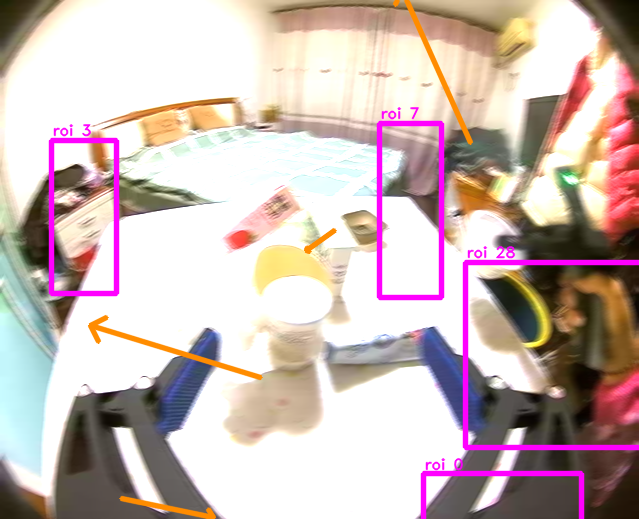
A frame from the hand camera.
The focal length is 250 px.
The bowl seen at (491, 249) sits 10.5 inches from the camera.
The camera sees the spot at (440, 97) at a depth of 85.3 inches.
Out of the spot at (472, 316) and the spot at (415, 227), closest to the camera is the spot at (472, 316).
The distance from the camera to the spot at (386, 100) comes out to 97.5 inches.
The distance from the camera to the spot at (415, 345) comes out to 8.7 inches.
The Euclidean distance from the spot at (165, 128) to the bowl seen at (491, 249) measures 99.4 inches.
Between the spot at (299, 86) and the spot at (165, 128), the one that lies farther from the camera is the spot at (299, 86).
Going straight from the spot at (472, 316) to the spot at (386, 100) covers 122.2 inches.
